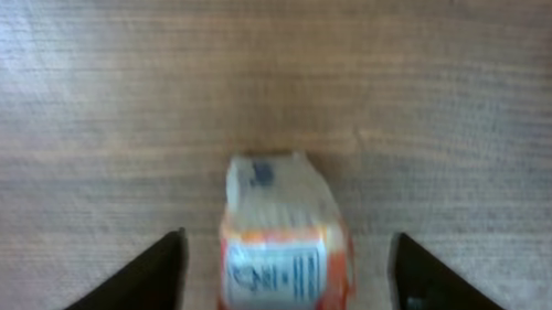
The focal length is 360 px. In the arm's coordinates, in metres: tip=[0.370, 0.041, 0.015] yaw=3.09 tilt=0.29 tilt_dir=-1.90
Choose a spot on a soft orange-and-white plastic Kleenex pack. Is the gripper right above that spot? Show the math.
Soft orange-and-white plastic Kleenex pack: at (285, 238)
Where the gripper would land: (287, 249)
Error right in the image ≈ -0.002 m
Error up in the image ≈ 0.015 m
Image right, in the arm's axes = (cos(yaw), sin(yaw)) = (cos(3.09), sin(3.09)) = (-0.999, 0.052)
Image up, in the arm's axes = (-sin(yaw), cos(yaw)) = (-0.052, -0.999)
Move = error right × image right + error up × image up = -0.002 × (-0.999, 0.052) + 0.015 × (-0.052, -0.999) = (0.001, -0.015) m
New position = tip + move = (0.370, 0.041) + (0.001, -0.015) = (0.371, 0.026) m
Length of the move = √(0.001² + (-0.015)²) = 0.015 m
Lined up (within 0.02 m)? 0.015 < 0.02, so yes
